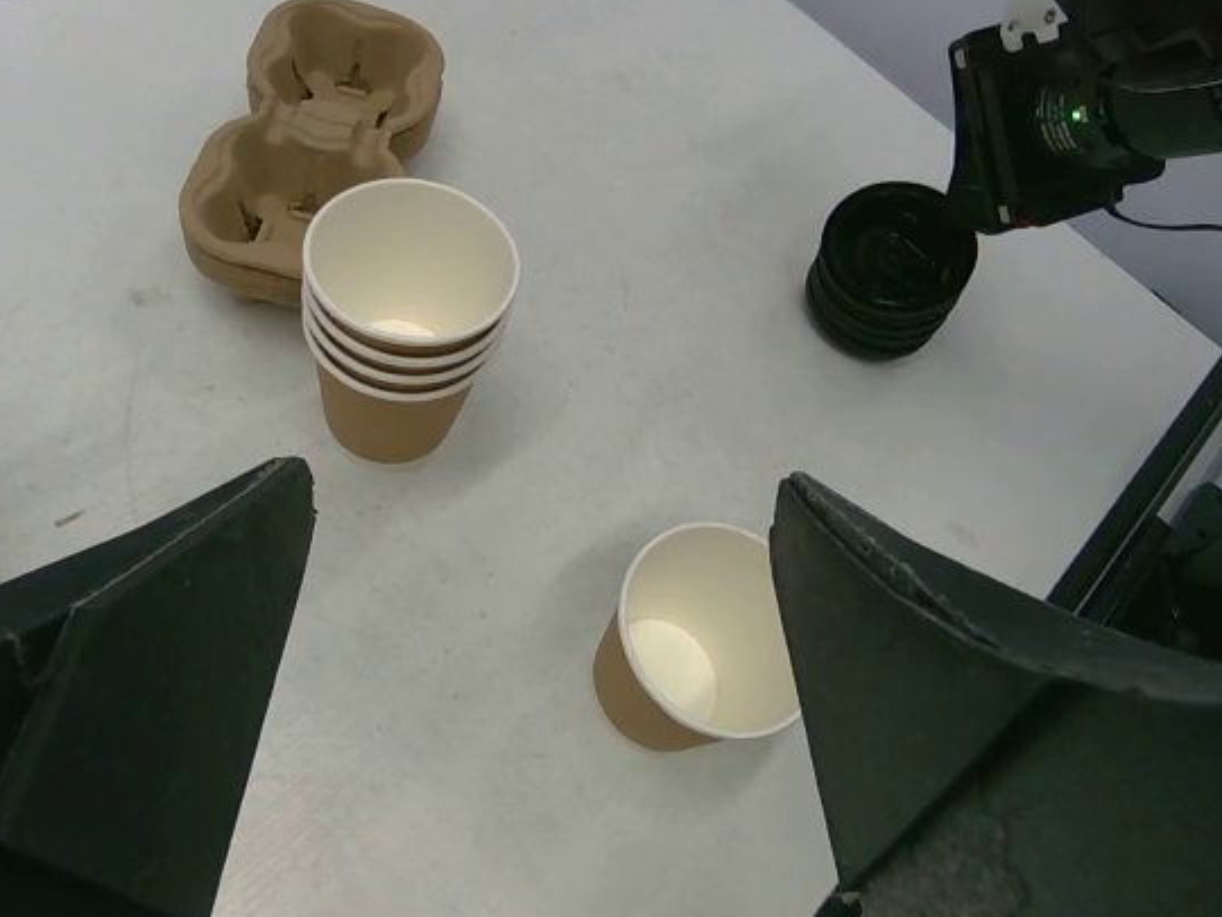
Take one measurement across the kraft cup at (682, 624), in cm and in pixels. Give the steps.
Physical span ≈ 8.4 cm
Opposite edges: (664, 534), (706, 742)
Span in pixels = √((706 - 664)² + (742 - 534)²) = 212 px
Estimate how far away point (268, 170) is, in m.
0.485
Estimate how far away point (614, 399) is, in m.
0.512
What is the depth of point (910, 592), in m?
0.091
